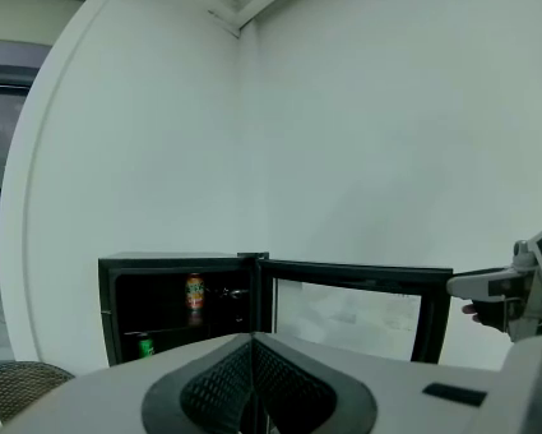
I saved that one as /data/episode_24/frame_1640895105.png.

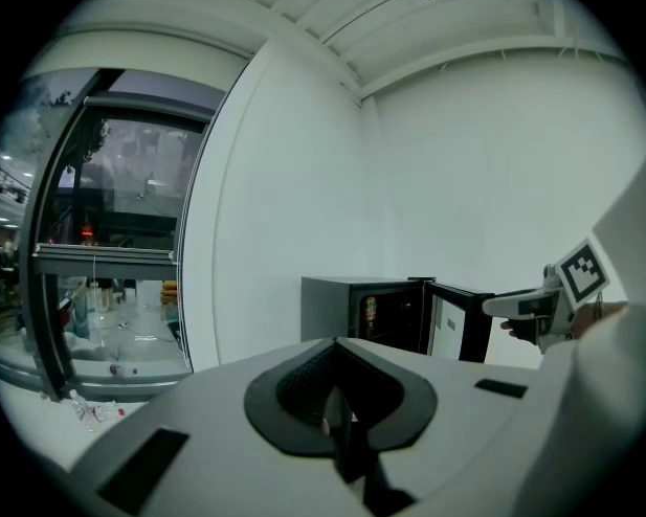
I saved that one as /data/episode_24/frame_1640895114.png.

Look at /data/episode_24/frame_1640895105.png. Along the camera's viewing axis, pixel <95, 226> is 0.516 m out.
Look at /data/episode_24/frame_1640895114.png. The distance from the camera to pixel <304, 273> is 0.718 m.
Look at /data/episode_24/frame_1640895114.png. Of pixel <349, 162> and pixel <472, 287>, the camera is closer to pixel <472, 287>.
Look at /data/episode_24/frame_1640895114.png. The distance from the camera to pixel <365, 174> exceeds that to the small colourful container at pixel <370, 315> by 0.466 m.
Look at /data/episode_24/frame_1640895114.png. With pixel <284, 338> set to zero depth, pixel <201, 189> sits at -0.198 m.
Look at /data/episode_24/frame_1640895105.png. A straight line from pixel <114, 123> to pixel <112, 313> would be 0.721 m long.
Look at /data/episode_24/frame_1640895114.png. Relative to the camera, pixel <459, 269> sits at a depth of 0.698 m.
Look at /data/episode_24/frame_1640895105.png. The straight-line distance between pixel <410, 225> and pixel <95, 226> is 1.075 m.
